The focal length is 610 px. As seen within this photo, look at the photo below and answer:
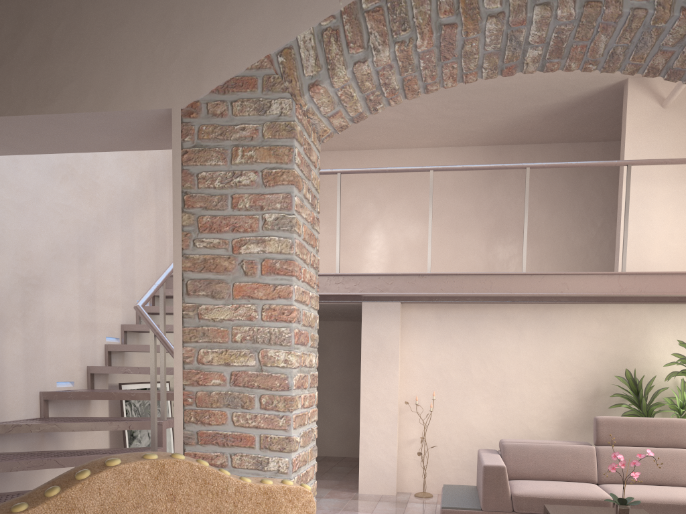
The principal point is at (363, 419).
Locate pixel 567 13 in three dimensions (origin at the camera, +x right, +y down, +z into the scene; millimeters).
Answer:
(647, -1291, 1929)

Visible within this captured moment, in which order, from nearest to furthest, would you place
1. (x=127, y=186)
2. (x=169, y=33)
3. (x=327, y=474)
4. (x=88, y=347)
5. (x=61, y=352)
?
(x=169, y=33) → (x=61, y=352) → (x=88, y=347) → (x=127, y=186) → (x=327, y=474)

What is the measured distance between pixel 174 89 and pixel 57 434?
3.12 metres

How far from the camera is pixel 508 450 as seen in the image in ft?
17.7

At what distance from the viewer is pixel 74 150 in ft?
8.46

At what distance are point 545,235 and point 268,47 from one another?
256 inches

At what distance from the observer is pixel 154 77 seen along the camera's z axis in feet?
7.02

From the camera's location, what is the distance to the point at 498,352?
6.33 meters

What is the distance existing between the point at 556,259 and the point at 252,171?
6.58 m

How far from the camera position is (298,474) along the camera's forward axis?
2286 millimetres

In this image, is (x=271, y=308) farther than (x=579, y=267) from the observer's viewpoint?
No

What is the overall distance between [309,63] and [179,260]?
2.64 ft

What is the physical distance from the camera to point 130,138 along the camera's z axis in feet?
7.97

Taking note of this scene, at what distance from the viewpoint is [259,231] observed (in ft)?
7.02

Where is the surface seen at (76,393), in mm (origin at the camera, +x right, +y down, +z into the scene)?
(-2044, -180, 4327)

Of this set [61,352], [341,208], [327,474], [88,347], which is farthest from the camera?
[341,208]

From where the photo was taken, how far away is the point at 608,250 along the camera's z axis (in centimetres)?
780

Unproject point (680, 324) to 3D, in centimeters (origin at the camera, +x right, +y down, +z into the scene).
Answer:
(316, -94, 605)

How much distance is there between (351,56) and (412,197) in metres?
6.34

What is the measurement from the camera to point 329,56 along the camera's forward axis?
2050 mm

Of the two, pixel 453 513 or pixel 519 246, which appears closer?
pixel 453 513

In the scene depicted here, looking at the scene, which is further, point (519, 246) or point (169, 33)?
point (519, 246)

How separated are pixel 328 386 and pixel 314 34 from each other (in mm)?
7083
